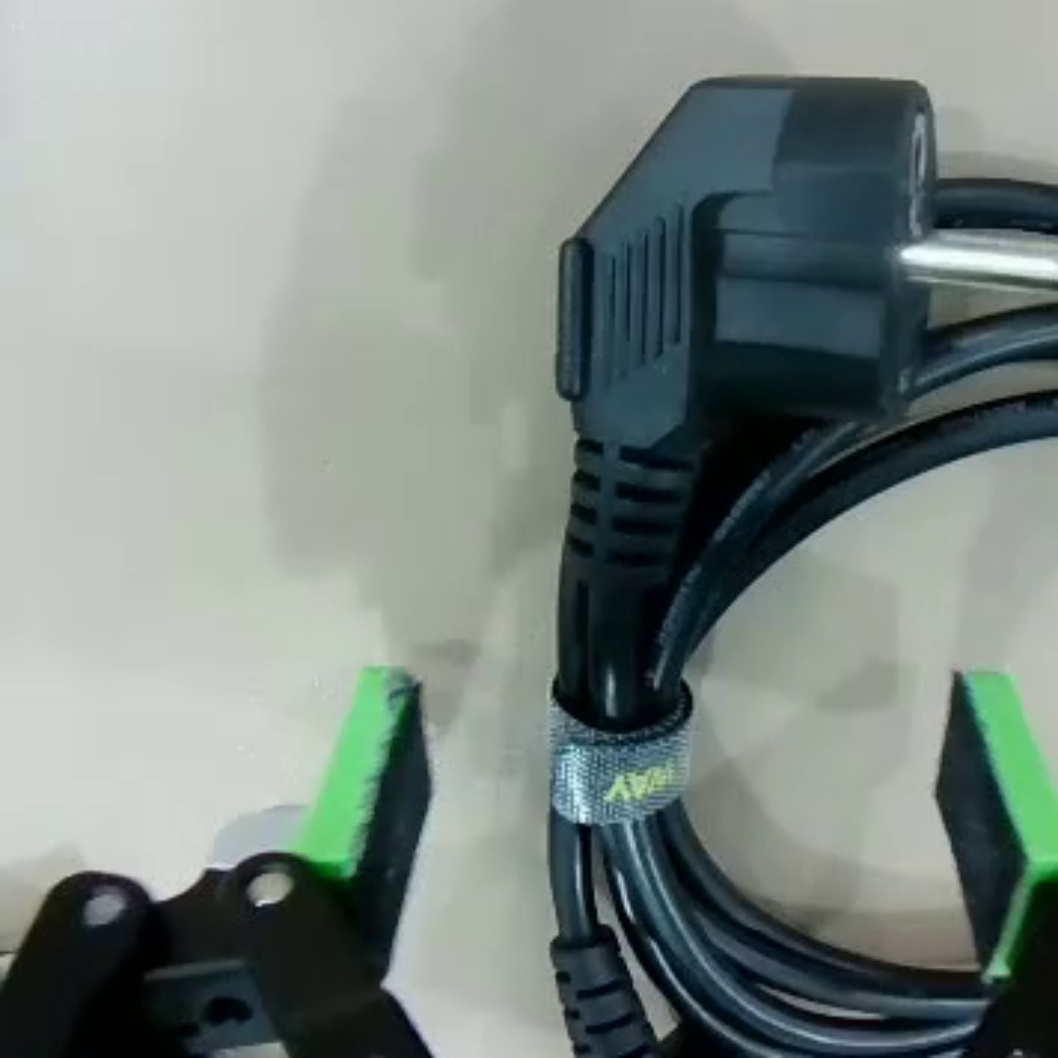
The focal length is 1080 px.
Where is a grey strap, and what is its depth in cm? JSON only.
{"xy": [619, 759], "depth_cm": 13.7}
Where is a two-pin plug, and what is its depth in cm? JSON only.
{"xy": [762, 292], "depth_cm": 10.8}
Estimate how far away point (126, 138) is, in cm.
12.5
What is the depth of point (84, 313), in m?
0.13
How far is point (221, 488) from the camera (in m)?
0.14
